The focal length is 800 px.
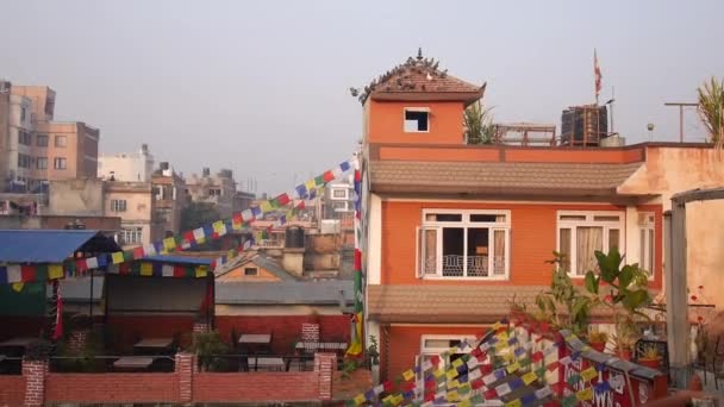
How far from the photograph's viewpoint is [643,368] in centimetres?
835

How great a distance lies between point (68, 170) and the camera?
76250 mm

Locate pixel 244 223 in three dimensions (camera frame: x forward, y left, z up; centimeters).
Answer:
(1859, 272, -46)

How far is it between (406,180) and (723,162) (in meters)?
6.65

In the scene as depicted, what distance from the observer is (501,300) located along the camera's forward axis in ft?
56.1

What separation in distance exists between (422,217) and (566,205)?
126 inches

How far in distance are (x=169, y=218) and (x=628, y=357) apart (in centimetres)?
5868

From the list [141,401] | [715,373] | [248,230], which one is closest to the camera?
[715,373]

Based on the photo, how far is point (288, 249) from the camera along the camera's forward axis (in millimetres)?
49781

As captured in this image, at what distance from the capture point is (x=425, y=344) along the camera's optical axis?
1711cm

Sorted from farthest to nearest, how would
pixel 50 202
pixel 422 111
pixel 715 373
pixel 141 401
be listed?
pixel 50 202 > pixel 422 111 > pixel 141 401 > pixel 715 373

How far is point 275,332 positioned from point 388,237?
770 centimetres

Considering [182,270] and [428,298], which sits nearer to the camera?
[428,298]

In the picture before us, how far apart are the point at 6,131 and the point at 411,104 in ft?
199

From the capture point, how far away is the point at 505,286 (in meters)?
17.4

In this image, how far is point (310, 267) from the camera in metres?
55.2

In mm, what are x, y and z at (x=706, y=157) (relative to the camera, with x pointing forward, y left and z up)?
(16844, -7254, 965)

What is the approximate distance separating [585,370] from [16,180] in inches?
2779

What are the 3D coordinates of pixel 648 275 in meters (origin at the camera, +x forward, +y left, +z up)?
(16.97, -6.07, -1.53)

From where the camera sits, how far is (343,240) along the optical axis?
2313 inches

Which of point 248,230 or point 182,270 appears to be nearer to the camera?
point 182,270

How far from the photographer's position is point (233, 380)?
16.0 m

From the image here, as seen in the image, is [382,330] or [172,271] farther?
[172,271]
